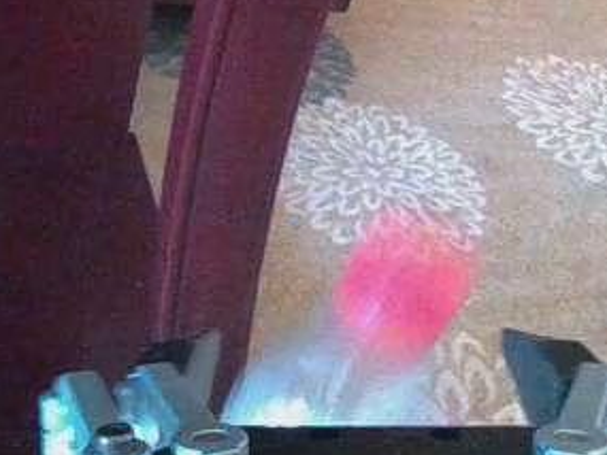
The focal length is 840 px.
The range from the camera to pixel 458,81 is 1.390 metres.
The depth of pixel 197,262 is 0.546 metres.
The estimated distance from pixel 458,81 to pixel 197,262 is 0.946 metres.
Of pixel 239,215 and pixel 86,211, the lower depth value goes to pixel 239,215.
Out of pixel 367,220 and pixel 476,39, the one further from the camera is pixel 476,39.
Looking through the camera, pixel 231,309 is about 0.581 metres away.
